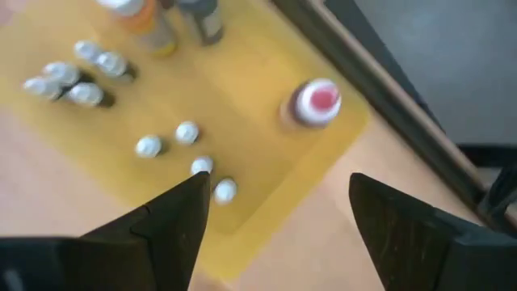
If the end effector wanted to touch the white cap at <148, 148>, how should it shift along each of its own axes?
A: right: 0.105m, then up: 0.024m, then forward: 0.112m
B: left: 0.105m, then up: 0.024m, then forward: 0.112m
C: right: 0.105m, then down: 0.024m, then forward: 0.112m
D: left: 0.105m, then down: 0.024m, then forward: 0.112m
D

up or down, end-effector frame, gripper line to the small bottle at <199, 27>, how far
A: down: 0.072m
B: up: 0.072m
B

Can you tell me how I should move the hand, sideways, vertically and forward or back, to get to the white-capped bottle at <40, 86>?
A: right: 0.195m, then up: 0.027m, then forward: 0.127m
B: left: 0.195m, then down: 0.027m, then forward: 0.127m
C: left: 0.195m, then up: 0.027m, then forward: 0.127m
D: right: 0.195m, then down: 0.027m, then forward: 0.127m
C

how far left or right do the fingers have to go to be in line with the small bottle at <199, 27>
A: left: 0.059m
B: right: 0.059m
A

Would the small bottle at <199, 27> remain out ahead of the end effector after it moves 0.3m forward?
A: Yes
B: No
B

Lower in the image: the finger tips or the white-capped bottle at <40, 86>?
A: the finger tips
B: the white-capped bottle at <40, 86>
A

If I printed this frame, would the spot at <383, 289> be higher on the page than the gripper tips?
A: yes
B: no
B

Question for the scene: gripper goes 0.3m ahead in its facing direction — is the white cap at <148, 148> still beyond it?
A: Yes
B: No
B

